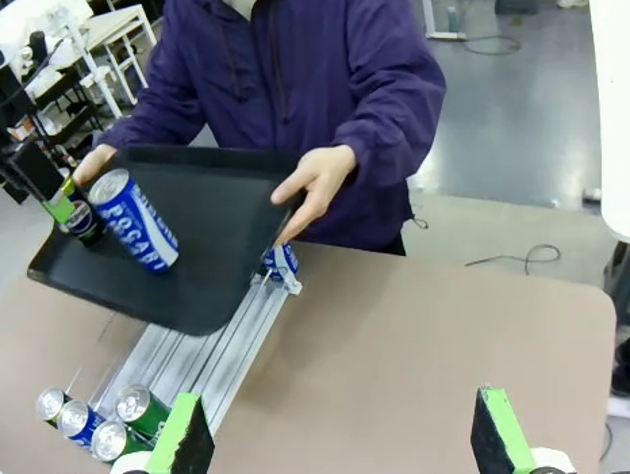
relative depth the point at 295,42 wrt the point at 173,262 - 0.09 meters.
distance from camera to the point at 153,110 - 0.83 meters.
the point at 582,85 z-depth - 2.47 meters.
the point at 334,346 z distance from camera - 0.68 meters.
the point at 150,402 range from camera - 0.52 meters.
the point at 15,257 range from camera - 2.62 meters.
